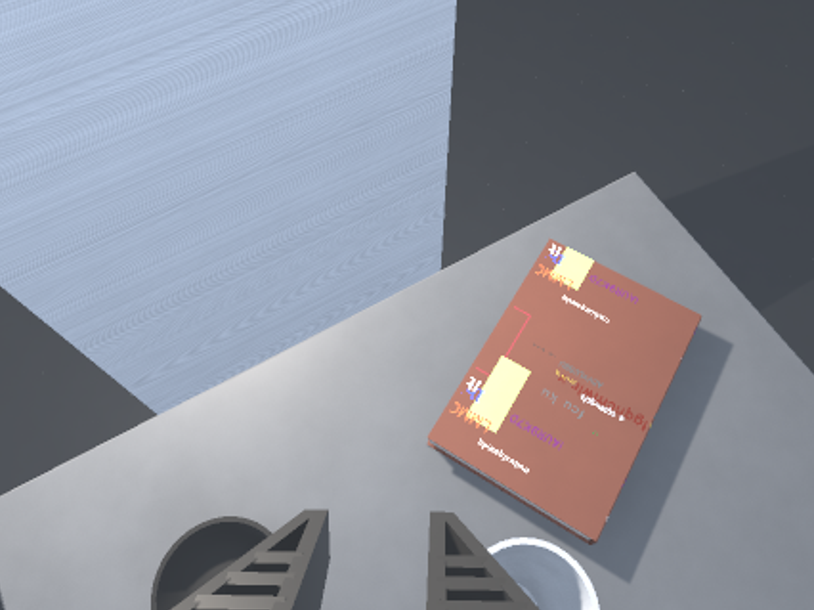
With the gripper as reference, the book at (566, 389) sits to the right.
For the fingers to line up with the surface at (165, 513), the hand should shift one hundred sixty-two millimetres left.
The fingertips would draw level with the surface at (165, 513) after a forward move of two hundred sixty-five millimetres.
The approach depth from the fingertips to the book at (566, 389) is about three hundred eleven millimetres.
